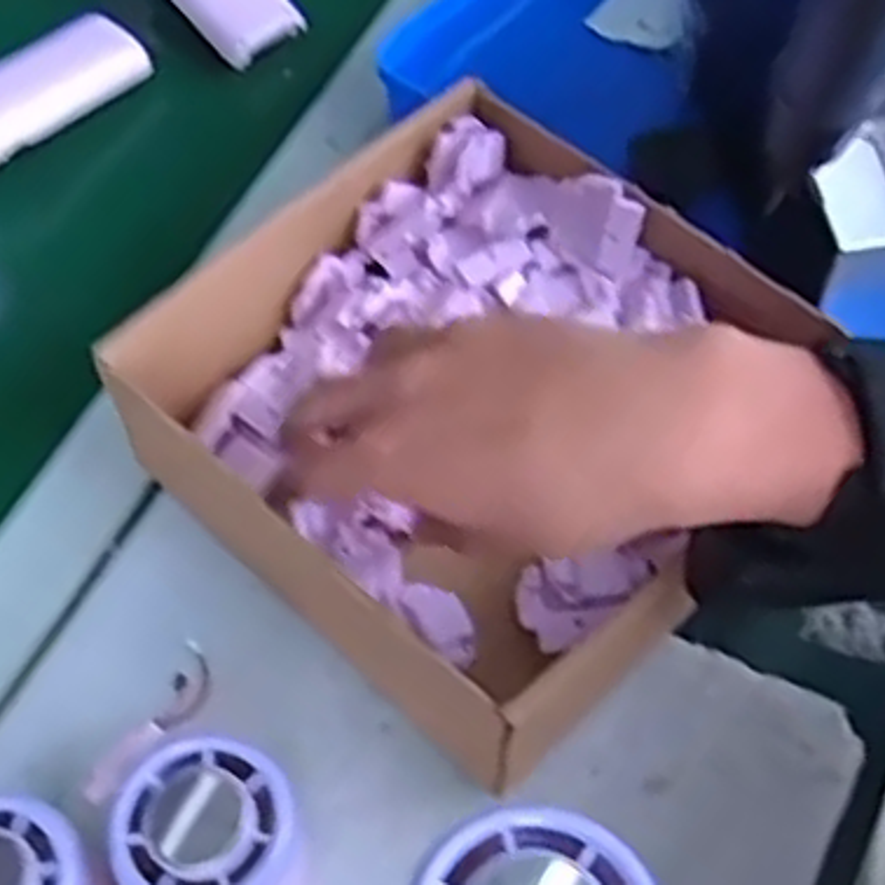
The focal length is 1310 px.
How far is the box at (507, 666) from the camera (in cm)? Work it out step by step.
Edge pixels: (265, 222), (688, 616)
True span ≈ 21.7 cm
Apparent span = √((688 − 265)² + (616 − 222)²) = 578 px
Distance from the camera = focal length × true span / apparent span = 1310 × 21.7 / 578 = 49.2 cm
